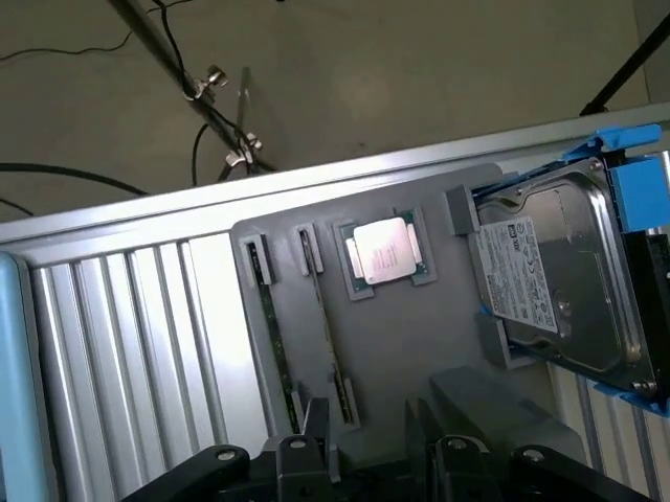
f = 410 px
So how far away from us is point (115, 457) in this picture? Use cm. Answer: Roughly 29.7 centimetres.
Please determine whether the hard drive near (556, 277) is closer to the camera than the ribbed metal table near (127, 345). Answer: Yep
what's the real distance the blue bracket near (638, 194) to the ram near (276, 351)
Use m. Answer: Close to 0.221 metres.
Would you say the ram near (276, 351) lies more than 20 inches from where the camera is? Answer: Nope
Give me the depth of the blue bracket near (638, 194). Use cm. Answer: Depth: 15.6 centimetres.
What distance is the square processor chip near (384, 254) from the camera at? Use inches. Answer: Close to 11.5 inches.
